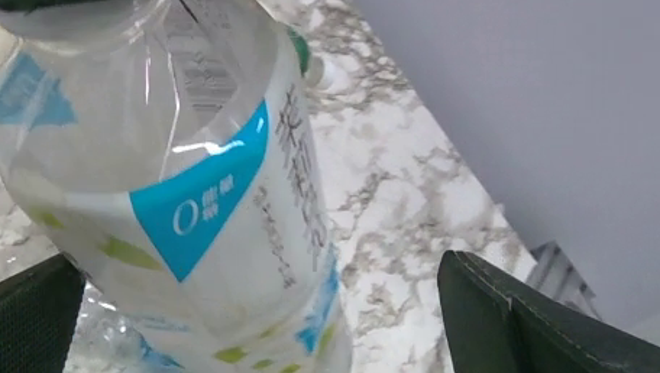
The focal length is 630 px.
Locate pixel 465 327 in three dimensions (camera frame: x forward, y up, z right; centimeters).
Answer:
(13.3, -2.9, 2.8)

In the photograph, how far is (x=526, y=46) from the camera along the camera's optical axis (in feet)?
2.450

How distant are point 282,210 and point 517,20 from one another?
2.229 ft

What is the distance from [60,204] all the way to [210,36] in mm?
38

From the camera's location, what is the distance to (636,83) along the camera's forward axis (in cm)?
70.5

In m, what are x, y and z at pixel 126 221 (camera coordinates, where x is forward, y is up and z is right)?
(0.103, -0.006, -0.034)

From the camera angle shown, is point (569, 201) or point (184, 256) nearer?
point (184, 256)

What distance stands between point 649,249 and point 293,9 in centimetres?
50.8

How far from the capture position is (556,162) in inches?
30.95

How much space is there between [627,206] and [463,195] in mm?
194

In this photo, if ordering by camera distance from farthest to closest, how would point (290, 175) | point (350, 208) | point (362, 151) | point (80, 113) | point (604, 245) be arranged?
point (604, 245), point (362, 151), point (350, 208), point (290, 175), point (80, 113)

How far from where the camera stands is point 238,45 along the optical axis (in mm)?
111

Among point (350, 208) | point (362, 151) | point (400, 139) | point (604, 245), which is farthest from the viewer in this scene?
point (604, 245)

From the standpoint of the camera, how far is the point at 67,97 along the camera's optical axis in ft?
0.320

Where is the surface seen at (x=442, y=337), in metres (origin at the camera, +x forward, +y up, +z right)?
(0.617, -0.147, 0.108)

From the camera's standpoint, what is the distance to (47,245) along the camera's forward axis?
39.8cm

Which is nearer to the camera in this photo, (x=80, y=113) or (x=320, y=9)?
(x=80, y=113)

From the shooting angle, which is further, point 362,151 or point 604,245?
point 604,245

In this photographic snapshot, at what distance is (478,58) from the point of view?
78.1 cm

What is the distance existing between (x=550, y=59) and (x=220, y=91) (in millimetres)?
700

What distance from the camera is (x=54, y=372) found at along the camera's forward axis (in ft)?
0.428

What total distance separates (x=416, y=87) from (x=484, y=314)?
0.737 metres

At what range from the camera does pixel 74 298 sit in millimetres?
144
